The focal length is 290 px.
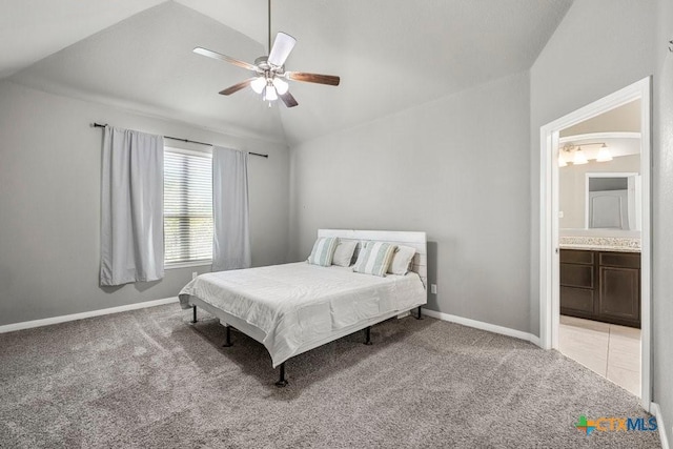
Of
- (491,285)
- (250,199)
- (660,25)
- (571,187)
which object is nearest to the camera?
(660,25)

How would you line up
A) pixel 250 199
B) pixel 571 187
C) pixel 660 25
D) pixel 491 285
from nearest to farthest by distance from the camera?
1. pixel 660 25
2. pixel 491 285
3. pixel 571 187
4. pixel 250 199

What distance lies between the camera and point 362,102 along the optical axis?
418 centimetres

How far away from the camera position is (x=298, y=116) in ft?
16.4

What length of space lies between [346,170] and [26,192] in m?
4.02

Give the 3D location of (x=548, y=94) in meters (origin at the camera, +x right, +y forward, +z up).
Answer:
(1.97, 2.73, 1.21)

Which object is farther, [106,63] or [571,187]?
[571,187]

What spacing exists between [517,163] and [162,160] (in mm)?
4614

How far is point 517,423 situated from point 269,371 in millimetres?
1753

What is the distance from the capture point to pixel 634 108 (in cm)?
358

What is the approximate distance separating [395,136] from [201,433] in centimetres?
384

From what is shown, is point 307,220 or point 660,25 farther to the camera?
point 307,220

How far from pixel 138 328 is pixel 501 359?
3806 mm

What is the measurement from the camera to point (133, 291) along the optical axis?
407 centimetres

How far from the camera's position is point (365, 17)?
293 centimetres

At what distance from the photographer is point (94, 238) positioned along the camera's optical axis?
3.78 meters

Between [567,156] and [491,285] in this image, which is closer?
[491,285]

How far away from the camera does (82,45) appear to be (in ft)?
10.4

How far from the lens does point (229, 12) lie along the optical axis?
10.6 ft

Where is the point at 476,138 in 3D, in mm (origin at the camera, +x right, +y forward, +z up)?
(1619, 3391, 994)

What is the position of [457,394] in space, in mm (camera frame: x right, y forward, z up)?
(854, 2068, -1198)

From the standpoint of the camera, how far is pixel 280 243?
5.81 meters

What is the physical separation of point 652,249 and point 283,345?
250 cm
